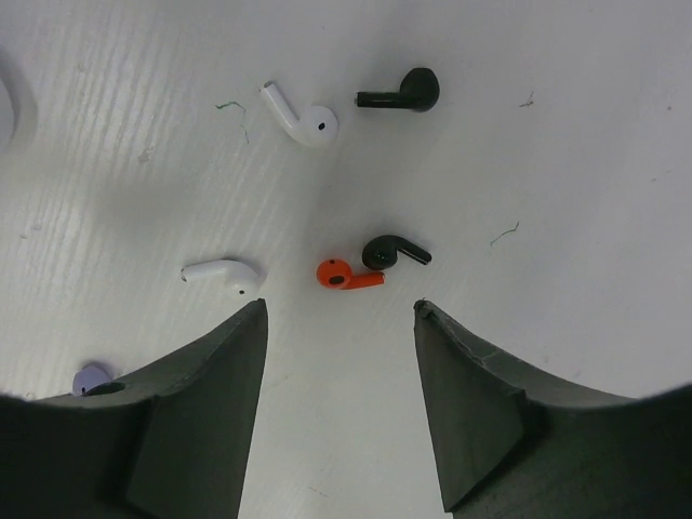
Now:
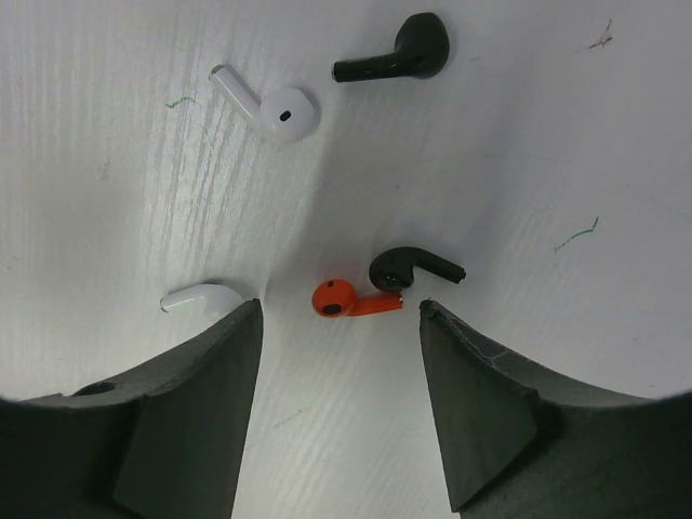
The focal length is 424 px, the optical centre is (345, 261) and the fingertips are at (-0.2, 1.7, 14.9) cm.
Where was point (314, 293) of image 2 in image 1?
[318, 268]
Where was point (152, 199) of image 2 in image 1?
[191, 185]
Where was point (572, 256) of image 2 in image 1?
[501, 250]
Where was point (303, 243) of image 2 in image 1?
[312, 228]
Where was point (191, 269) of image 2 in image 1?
[214, 246]
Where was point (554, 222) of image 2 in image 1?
[491, 222]
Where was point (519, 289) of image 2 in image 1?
[466, 271]
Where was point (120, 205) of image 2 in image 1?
[160, 188]
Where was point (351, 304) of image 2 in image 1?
[347, 279]
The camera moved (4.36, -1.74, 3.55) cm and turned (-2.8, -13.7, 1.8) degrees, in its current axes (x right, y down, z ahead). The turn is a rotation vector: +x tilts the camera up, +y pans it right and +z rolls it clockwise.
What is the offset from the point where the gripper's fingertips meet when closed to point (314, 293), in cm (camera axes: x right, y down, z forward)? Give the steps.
Match in image 1: (318, 268)
Lens distortion: small
With the camera's turn undone = (318, 268) rotated by (2.8, 13.7, -1.8) degrees = (420, 246)
Shift in x = 420 - 314 = 106 px
Pixels from centre = 420 - 345 = 75 px
Depth = (focal length * move right - pixels from centre * move ahead) / shift = (424 * 4.36 - 75 * 3.55) / 106 = (1848.64 - 266.25) / 106 = 1582.39 / 106 = 14.9 cm
Right of the camera = (x - centre x) * depth / focal length = (314 - 345) * 14.9 / 424 = -1.1 cm
Down from the camera = (y - centre y) * depth / focal length = (293 - 261) * 14.9 / 424 = 1.1 cm
From the fingertips = (right, down, depth) - fingertips = (-1.1, 1.1, 14.9) - (-0.2, 1.7, 14.9) = (-0.9, -0.6, 0.0) cm
If I closed now, would that point be between the fingertips? yes
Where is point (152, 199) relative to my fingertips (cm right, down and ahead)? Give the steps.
Match in image 1: (191, 185)
Lens distortion: small
With the camera's turn undone = (191, 185) rotated by (2.8, 13.7, -1.8) degrees = (295, 171)
Shift in x = 295 - 152 = 143 px
Pixels from centre = 295 - 345 = -50 px
Depth = (focal length * move right - pixels from centre * move ahead) / shift = (424 * 4.36 - (-50) * 3.55) / 143 = (1848.64 - (-177.5)) / 143 = 2026.14 / 143 = 14.2 cm
Right of the camera = (x - centre x) * depth / focal length = (152 - 345) * 14.2 / 424 = -6.5 cm
Down from the camera = (y - centre y) * depth / focal length = (199 - 261) * 14.2 / 424 = -2.1 cm
From the fingertips = (right, down, depth) - fingertips = (-6.5, -2.1, 14.2) - (-0.2, 1.7, 14.9) = (-6.3, -3.8, -0.7) cm
If I closed now, would that point be between the fingertips? no
